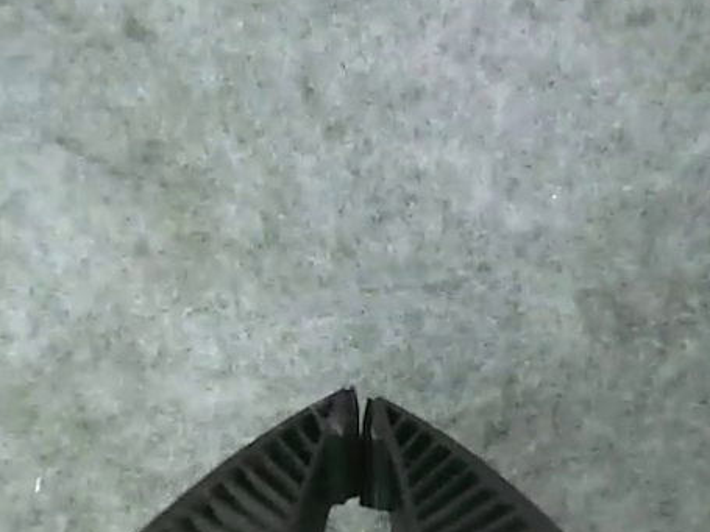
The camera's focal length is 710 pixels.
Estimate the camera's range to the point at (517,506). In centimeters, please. 9.6 cm.
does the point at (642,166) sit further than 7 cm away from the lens Yep.
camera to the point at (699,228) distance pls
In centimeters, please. 13.6 cm.
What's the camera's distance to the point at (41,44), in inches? 6.0 in.
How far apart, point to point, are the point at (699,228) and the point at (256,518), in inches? 3.9 in.
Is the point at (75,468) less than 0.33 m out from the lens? Yep.
